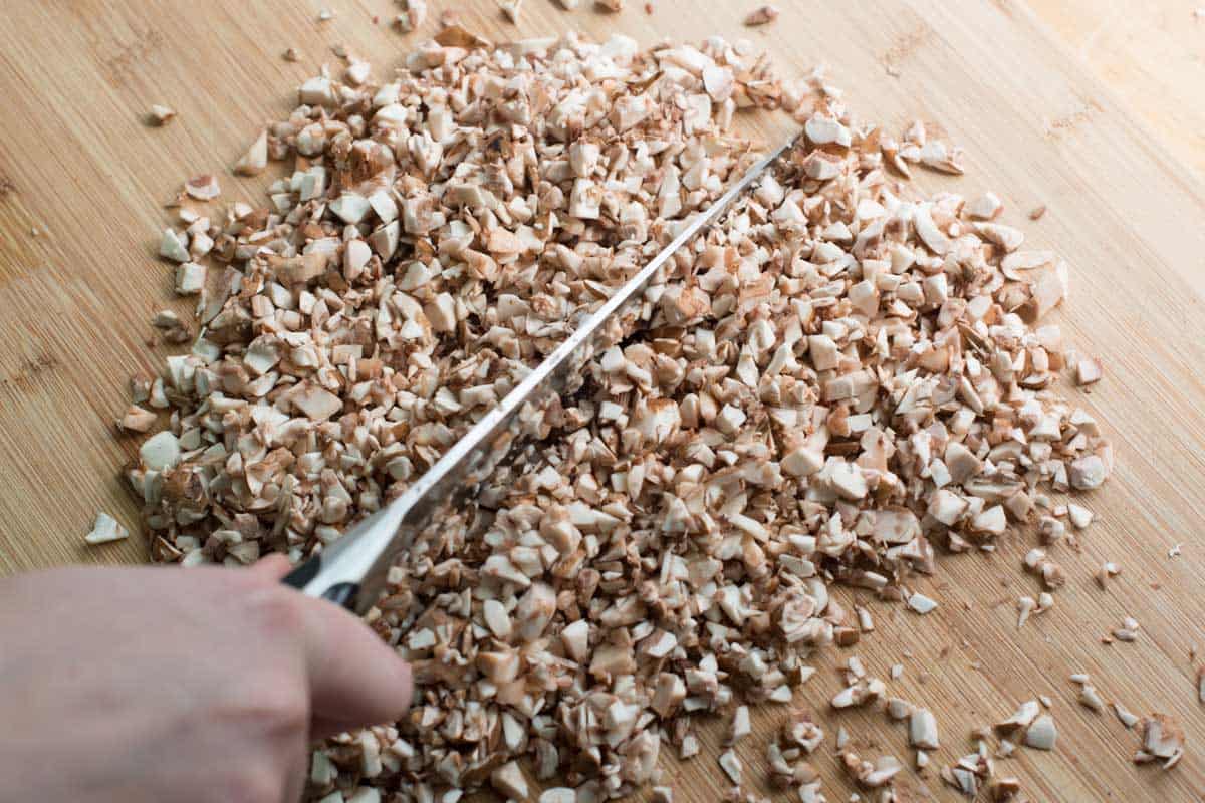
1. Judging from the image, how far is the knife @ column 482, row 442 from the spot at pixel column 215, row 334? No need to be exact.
11 cm
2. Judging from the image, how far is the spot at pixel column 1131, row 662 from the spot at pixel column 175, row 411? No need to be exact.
32 cm
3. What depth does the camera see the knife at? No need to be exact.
45 cm
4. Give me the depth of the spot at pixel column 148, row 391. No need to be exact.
50 cm
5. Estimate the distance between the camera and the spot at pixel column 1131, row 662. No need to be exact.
49 cm
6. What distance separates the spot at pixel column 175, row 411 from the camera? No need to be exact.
50 cm
